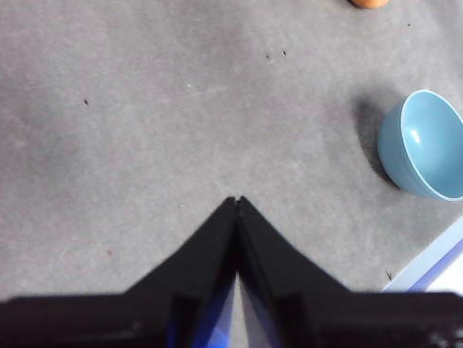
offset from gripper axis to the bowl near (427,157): Right by 22.4 cm, down by 13.9 cm
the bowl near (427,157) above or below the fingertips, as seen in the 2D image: Above
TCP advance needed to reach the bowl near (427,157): 35.2 cm
